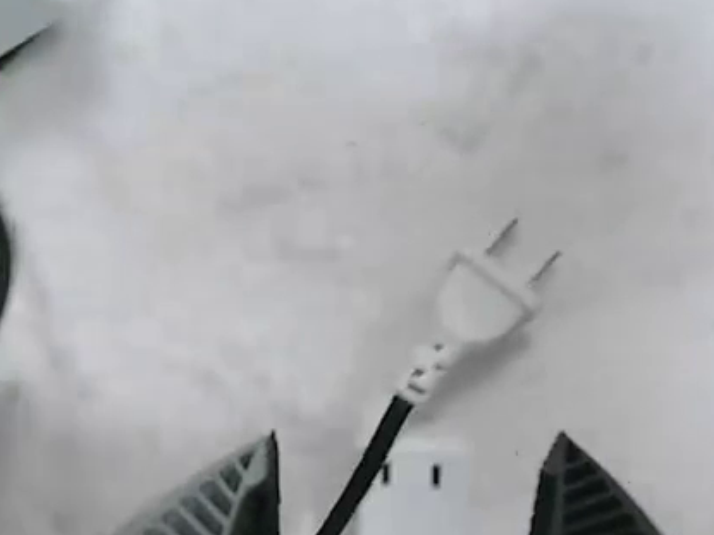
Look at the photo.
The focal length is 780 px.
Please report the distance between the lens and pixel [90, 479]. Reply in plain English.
Somewhere near 8.4 inches.
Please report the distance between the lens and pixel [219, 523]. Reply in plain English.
Somewhere near 4.1 inches.
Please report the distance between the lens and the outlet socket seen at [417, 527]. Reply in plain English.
Somewhere near 8.1 inches.
